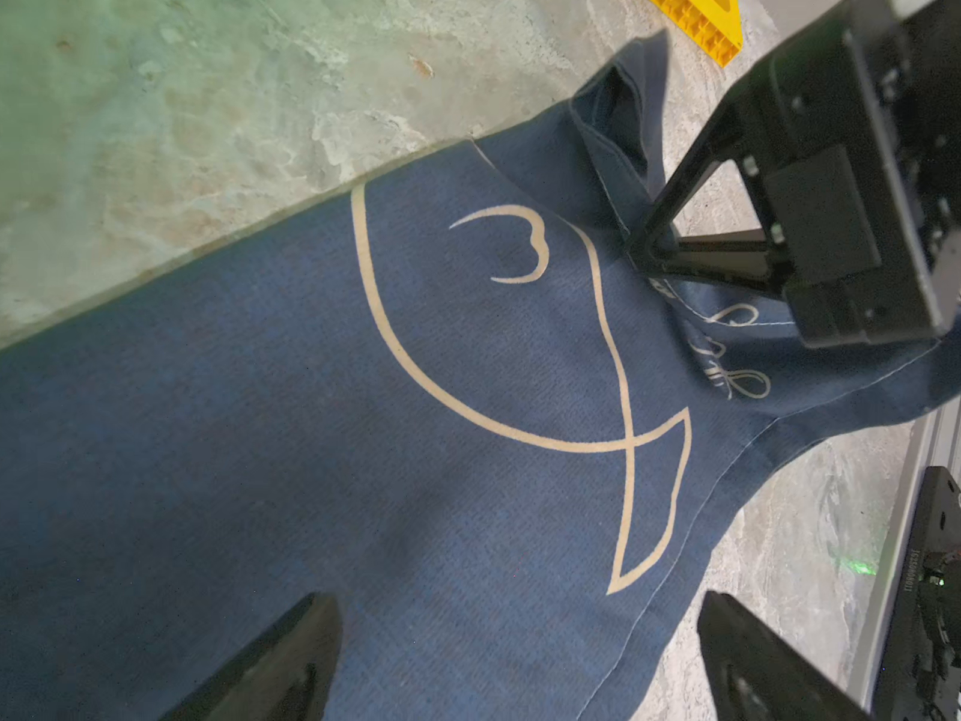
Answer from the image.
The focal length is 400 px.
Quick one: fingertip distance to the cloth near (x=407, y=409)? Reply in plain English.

I'd put it at 7.7cm.

